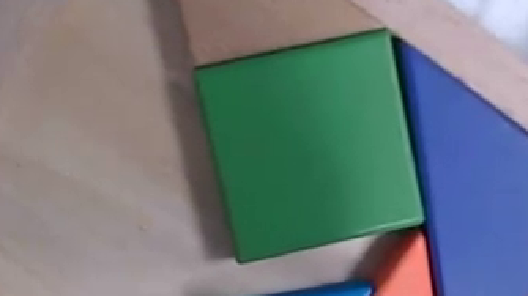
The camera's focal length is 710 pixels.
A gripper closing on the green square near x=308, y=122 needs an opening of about 1.3 inches.
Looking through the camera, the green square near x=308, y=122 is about 4.8 inches away.
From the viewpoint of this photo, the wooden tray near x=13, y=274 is 5.2 inches away.
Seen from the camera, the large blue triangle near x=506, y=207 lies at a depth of 5.1 inches.
